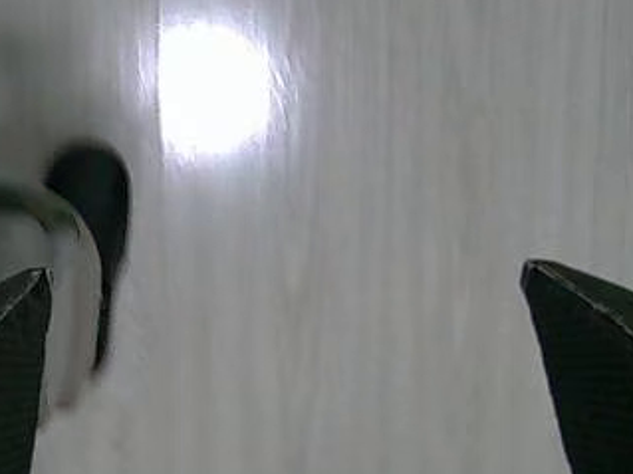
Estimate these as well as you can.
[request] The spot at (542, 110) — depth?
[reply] Close to 67.9 centimetres.
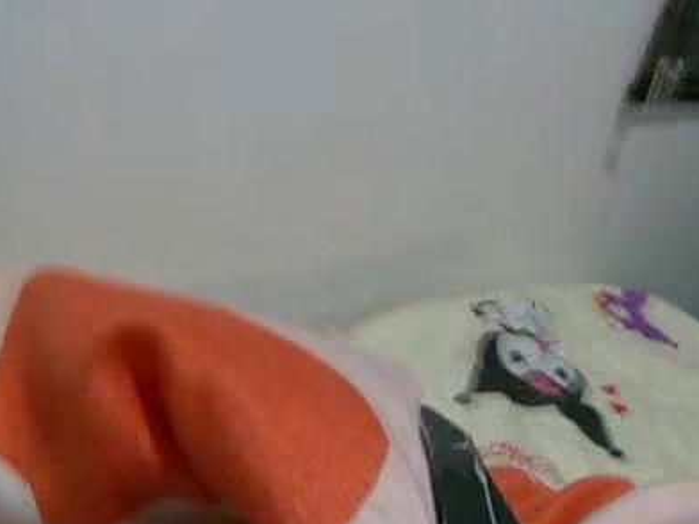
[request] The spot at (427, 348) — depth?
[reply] Close to 88.4 centimetres.
